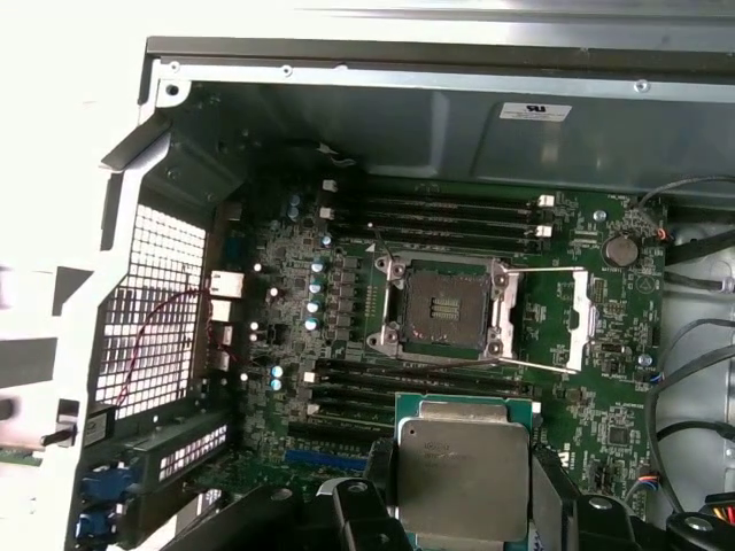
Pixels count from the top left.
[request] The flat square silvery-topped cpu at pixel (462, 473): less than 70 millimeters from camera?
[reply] No.
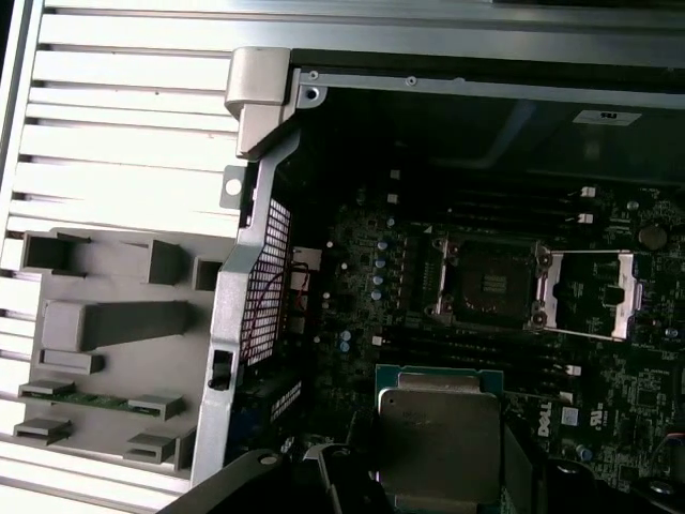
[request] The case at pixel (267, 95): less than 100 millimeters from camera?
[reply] No.
